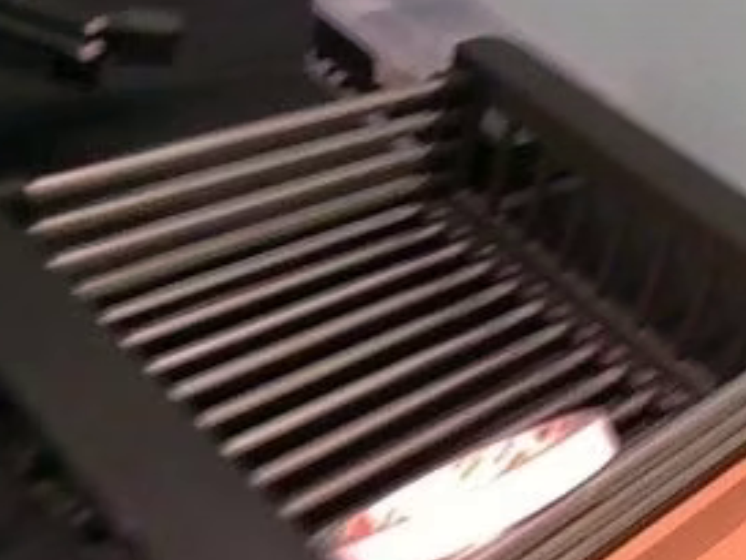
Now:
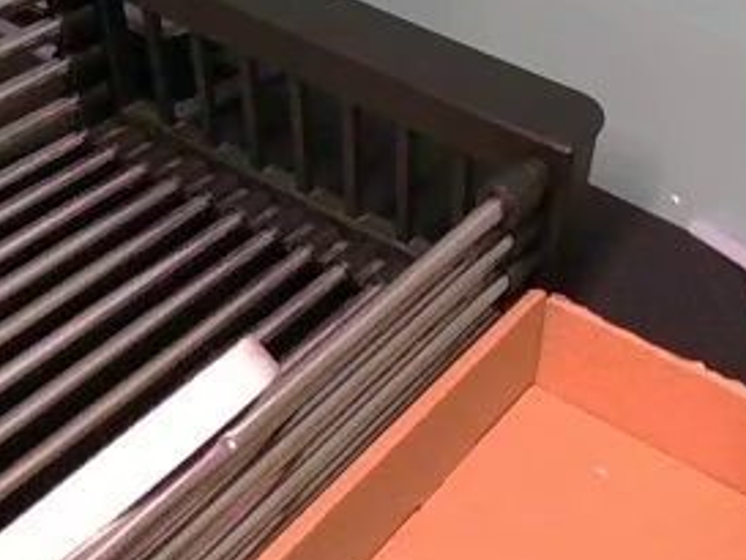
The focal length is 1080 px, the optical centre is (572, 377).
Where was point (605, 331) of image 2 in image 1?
out of view
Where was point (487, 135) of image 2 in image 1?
out of view
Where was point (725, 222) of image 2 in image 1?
out of view
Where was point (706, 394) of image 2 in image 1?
out of view
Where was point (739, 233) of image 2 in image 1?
out of view
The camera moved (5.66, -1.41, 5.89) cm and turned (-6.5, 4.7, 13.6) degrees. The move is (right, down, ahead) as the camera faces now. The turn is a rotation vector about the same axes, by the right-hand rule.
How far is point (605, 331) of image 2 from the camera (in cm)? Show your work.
Same point in image 1: out of view, so can't triangulate
Estimated depth ≈ 33.1 cm
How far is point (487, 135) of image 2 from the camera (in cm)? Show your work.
Same point in image 1: out of view, so can't triangulate
Estimated depth ≈ 32.3 cm
